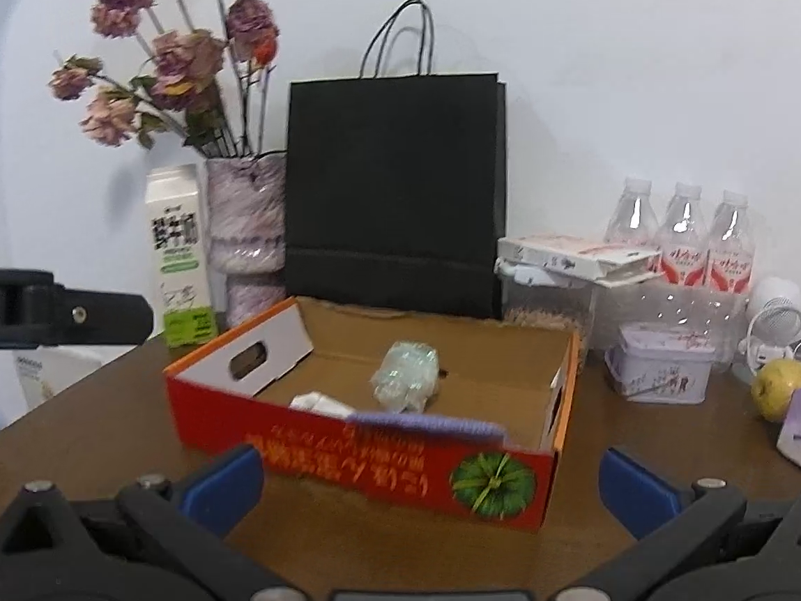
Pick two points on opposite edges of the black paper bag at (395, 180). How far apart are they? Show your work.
Actual size ≈ 25.9 cm
Endpoints: (392, 307), (399, 76)
Size in pixels = sqrt((399 - 392)^2 + (307 - 76)^2) = 231 px
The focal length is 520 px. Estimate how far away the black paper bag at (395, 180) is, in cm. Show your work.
Depth = focal length * actual size / size in pixels = 520 * 25.9 / 231 = 58.3 cm
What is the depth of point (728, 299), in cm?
54.3
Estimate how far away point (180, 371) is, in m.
0.42
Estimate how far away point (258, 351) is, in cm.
52.9
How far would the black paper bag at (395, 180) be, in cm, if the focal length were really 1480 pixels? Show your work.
Depth = focal length * actual size / size in pixels = 1480 * 25.9 / 231 = 165.9 cm
